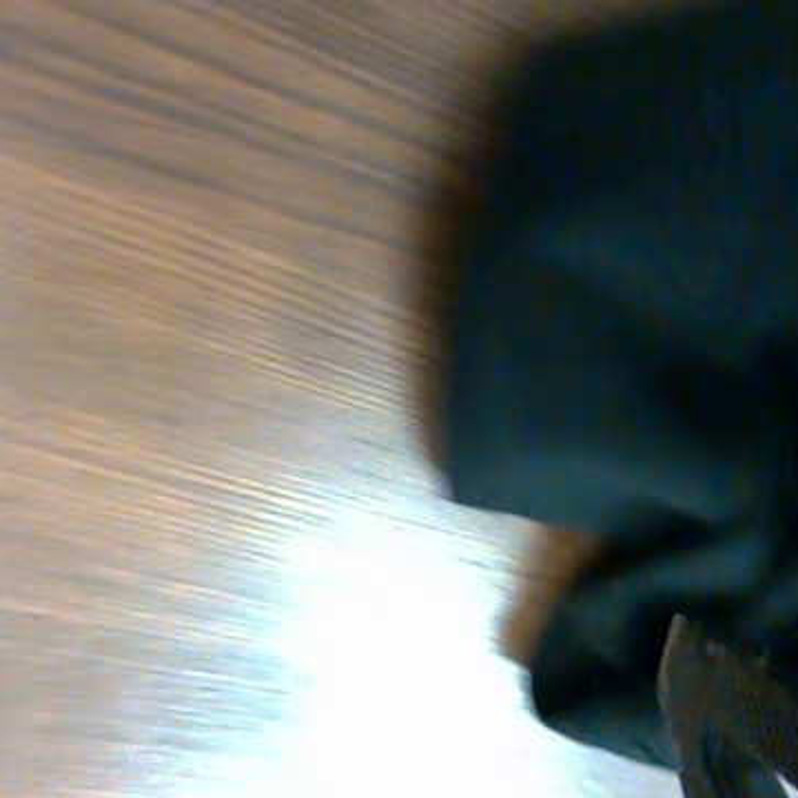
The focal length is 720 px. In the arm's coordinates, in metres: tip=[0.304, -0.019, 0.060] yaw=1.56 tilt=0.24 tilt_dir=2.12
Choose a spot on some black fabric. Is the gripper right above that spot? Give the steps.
Black fabric: pixel (739, 380)
Spot straight below the gripper: (248, 447)
Gap right in the picture ≈ 0.118 m
Gap up in the picture ≈ 0.012 m
Picture right, in the arm's axes = (cos(yaw), sin(yaw)) = (cos(1.56), sin(1.56)) = (0.011, 1.000)
Picture up, in the arm's axes = (-sin(yaw), cos(yaw)) = (-1.000, 0.011)
Move = gap right · picture right + gap up · picture up = 0.118 · (0.011, 1.000) + 0.012 · (-1.000, 0.011) = (-0.011, 0.118) m
New position = tip + move = (0.304, -0.019) + (-0.011, 0.118) = (0.293, 0.099) m
Length of the move = √((-0.011)² + 0.118²) = 0.119 m
Lined up (within 0.02 m)? 0.119 ≥ 0.02, so no
